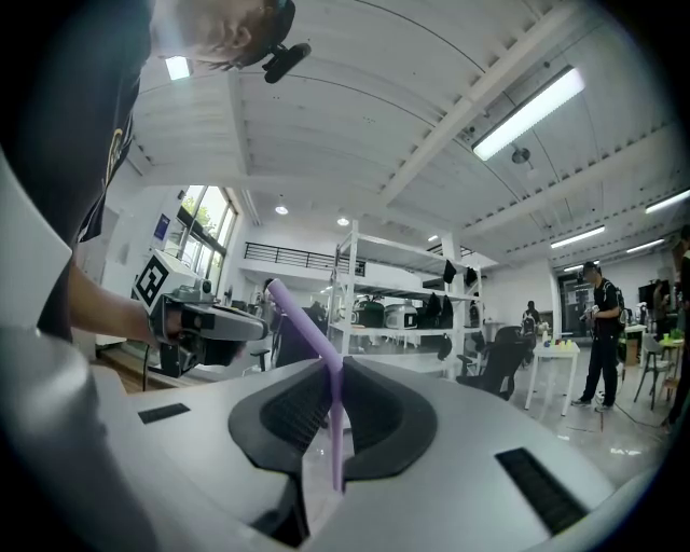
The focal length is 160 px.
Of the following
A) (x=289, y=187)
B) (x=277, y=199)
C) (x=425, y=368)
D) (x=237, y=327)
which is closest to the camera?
(x=237, y=327)

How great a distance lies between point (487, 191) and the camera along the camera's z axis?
1.766 m

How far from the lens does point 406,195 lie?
2.242 m

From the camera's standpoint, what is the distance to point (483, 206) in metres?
2.085

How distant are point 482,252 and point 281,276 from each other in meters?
7.279

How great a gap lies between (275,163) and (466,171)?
2.449 metres

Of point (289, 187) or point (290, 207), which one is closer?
point (289, 187)

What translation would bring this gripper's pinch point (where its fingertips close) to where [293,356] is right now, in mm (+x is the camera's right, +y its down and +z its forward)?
(-513, 790, 1418)

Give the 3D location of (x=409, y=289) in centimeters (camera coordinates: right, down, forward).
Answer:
(63.3, 15.3, 153.2)

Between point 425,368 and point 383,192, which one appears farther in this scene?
point 383,192

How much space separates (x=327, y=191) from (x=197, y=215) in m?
4.020

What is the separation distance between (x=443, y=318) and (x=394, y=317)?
1.925ft

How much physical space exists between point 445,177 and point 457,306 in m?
1.938

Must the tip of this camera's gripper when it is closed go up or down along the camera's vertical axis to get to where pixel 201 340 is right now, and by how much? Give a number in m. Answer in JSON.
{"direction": "down", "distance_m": 0.037}

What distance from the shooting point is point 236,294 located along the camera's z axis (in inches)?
243.22

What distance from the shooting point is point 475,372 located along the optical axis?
170.6 cm

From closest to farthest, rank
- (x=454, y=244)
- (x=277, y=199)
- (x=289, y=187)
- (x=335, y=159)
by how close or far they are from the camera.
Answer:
(x=335, y=159)
(x=289, y=187)
(x=454, y=244)
(x=277, y=199)

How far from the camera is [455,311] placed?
7.491ft

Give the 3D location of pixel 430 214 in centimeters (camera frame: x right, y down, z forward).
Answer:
(150.4, -104.9, 256.4)

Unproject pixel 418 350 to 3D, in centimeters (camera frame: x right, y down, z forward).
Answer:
(198.6, 206.4, 391.0)

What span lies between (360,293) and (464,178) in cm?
207.3

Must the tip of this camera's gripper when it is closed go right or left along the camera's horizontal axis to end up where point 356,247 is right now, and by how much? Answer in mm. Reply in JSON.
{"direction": "right", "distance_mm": 110}

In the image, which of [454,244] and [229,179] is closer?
[229,179]

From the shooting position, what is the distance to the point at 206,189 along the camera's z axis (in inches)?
132.89

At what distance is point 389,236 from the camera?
19.508ft

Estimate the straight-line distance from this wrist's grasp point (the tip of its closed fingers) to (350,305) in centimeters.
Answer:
122.2

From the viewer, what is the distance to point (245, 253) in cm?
660.9
